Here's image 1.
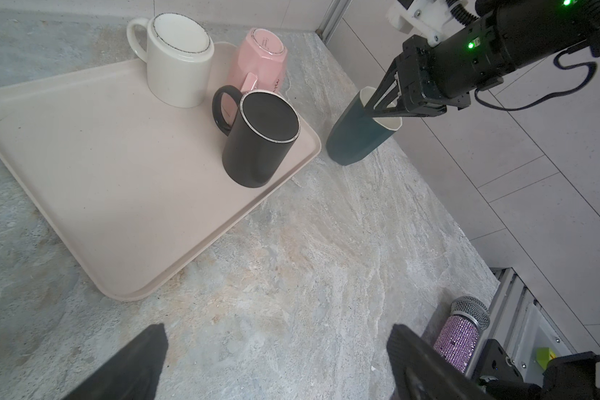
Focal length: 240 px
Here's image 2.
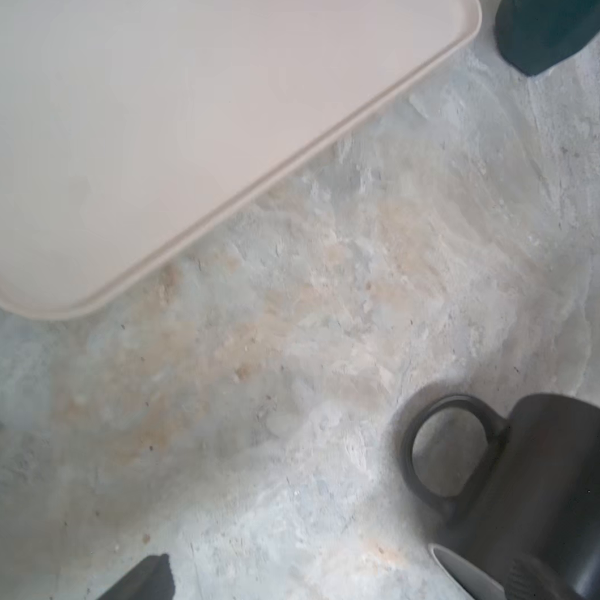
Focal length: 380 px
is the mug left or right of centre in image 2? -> right
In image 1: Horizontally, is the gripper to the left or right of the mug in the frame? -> right
